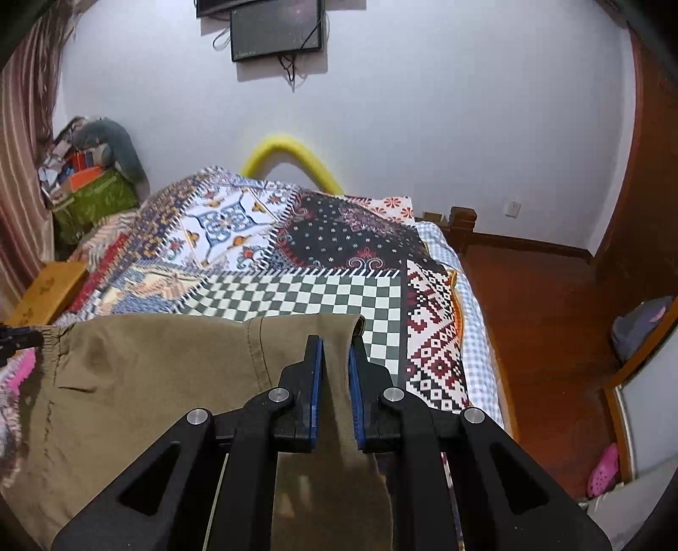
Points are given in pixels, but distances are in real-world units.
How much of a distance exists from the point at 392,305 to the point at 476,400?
17.1 centimetres

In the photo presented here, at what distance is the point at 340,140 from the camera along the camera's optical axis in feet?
3.53

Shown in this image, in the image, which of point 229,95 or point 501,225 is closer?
point 229,95

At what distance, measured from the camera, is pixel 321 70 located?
33.70 inches

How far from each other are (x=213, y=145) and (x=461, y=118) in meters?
1.21

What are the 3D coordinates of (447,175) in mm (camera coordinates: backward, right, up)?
(-1127, 572, 521)

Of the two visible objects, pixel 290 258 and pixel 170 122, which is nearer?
pixel 290 258

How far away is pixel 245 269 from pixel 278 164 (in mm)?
979

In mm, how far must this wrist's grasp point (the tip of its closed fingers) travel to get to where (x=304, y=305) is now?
170

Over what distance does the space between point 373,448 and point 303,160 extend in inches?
48.82

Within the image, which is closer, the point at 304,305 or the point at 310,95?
the point at 304,305

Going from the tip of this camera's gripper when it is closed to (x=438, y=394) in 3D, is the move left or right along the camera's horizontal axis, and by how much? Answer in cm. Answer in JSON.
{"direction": "right", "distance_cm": 9.1}

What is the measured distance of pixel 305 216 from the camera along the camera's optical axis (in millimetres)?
421

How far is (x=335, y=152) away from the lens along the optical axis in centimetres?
111.6

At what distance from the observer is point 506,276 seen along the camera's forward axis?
3.809ft

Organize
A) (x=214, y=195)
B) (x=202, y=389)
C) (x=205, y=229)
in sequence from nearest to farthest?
(x=202, y=389) → (x=205, y=229) → (x=214, y=195)

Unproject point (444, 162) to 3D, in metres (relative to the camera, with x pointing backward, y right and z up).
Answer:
(-1.082, 0.546, 0.573)

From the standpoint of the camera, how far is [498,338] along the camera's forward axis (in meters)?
0.92

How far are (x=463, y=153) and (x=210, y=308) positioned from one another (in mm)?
1254

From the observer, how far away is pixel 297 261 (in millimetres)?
347

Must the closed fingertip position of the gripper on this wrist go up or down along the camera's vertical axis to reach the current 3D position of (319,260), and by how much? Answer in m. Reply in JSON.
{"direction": "up", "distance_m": 0.063}

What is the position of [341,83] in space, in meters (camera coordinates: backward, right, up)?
(-0.893, 0.044, 0.850)

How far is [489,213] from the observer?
1.23 m

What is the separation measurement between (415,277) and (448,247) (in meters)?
0.33

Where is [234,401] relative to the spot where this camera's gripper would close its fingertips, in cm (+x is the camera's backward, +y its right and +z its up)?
(-2.6, -6.6, -4.5)

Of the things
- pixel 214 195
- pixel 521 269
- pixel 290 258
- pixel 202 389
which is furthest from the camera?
pixel 521 269

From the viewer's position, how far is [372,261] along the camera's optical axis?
32.6 cm
